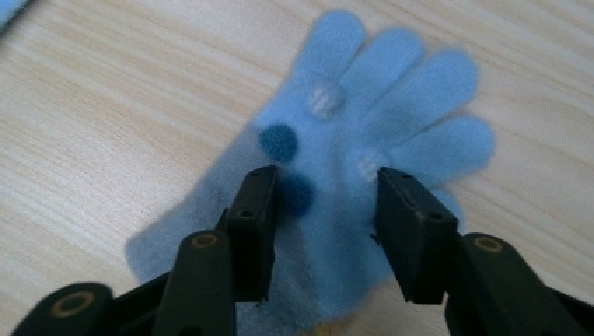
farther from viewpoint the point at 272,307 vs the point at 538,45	point at 538,45
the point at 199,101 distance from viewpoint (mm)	113
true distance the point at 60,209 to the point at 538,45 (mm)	187
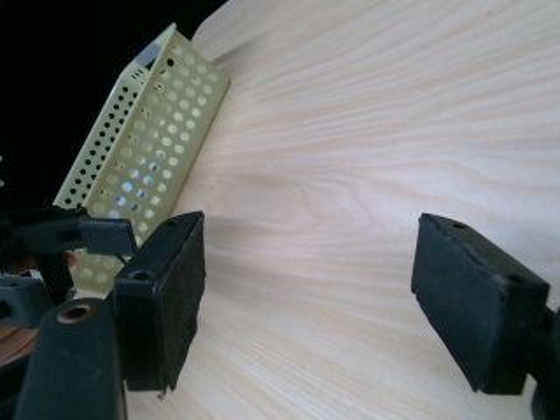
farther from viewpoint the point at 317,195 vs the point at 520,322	point at 317,195
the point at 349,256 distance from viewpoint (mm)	195
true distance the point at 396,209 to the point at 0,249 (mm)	240
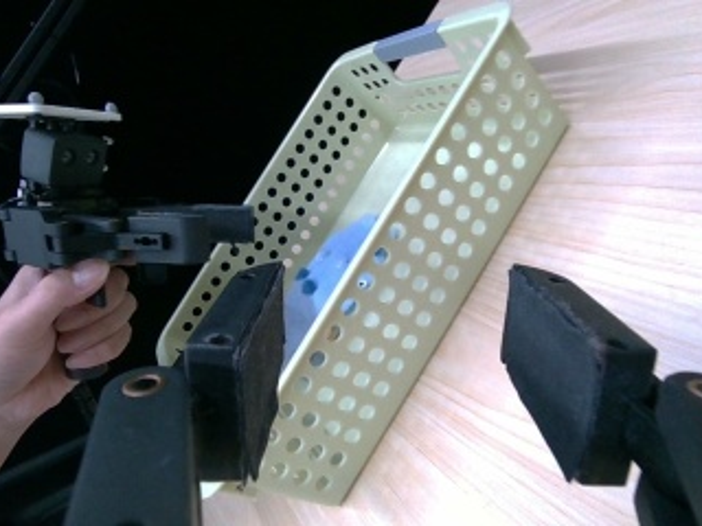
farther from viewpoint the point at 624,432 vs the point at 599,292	point at 599,292
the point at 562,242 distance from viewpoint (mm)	250
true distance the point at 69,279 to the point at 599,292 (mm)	263
